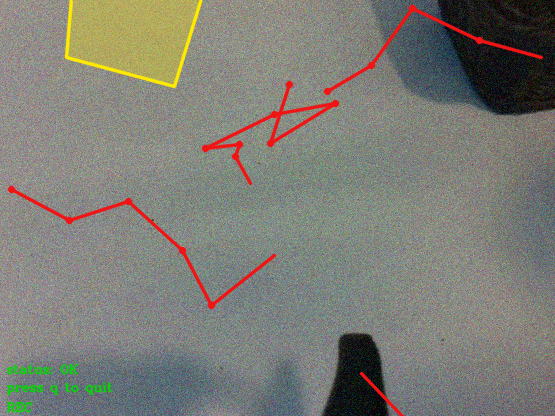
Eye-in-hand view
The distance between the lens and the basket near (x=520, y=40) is 0.24m.
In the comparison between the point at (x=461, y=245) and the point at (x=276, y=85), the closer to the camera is the point at (x=461, y=245).
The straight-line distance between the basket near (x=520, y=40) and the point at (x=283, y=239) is 0.15m.
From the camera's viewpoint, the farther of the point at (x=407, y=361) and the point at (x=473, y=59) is the point at (x=473, y=59).
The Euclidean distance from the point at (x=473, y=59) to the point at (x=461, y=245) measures 0.11m.
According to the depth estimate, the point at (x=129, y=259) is 0.26m from the camera.
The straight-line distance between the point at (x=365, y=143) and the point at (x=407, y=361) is 0.12m.
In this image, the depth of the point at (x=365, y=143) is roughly 0.29m.
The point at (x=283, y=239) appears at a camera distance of 0.26m.
